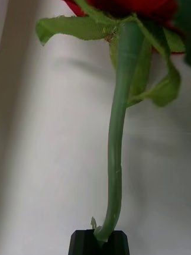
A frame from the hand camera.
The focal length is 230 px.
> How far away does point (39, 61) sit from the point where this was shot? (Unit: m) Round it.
about 0.12 metres
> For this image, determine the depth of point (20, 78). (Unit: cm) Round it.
about 12 centimetres
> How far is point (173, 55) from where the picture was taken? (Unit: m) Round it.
about 0.10 metres
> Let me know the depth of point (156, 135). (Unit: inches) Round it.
about 4 inches
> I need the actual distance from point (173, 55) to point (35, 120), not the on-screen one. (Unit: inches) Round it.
about 3 inches
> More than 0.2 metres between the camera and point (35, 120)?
no
